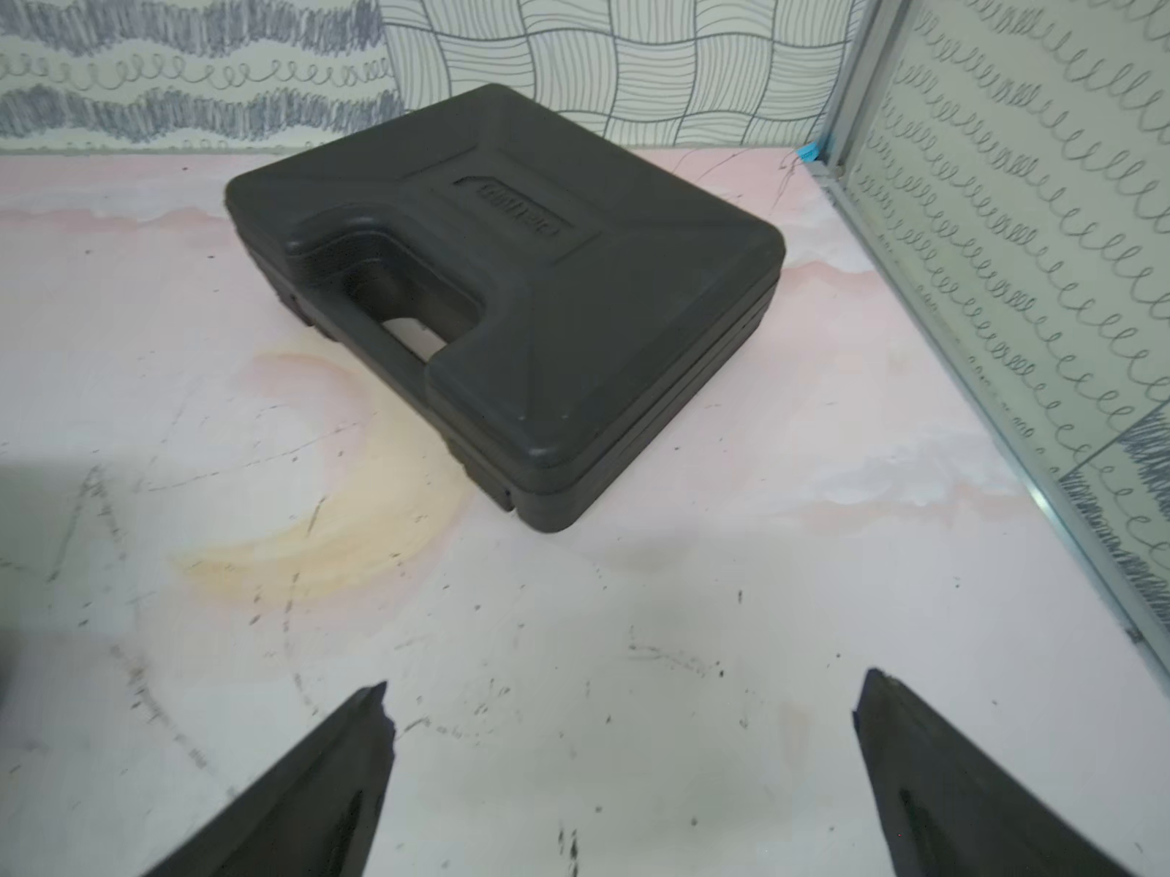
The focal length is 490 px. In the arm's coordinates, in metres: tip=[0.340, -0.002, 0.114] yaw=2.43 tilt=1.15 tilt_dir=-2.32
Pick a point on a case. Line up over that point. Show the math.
Case: at (591, 281)
Going straight down, the gripper lands at: (600, 775)
Error right in the picture: about -0.013 m
Error up in the picture: about 0.163 m
Picture right, in the arm's axes = (cos(yaw), sin(yaw)) = (cos(2.43), sin(2.43)) = (-0.757, 0.653)
Picture up, in the arm's axes = (-sin(yaw), cos(yaw)) = (-0.653, -0.757)
Move = error right * picture right + error up * picture up = -0.013 * (-0.757, 0.653) + 0.163 * (-0.653, -0.757) = (-0.097, -0.132) m
Goal = tip + move = (0.340, -0.002) + (-0.097, -0.132) = (0.243, -0.134) m
Length of the move = sqrt((-0.097)^2 + (-0.132)^2) = 0.164 m
Lined up before the move (within 0.02 m)? 0.164 >= 0.02, so no
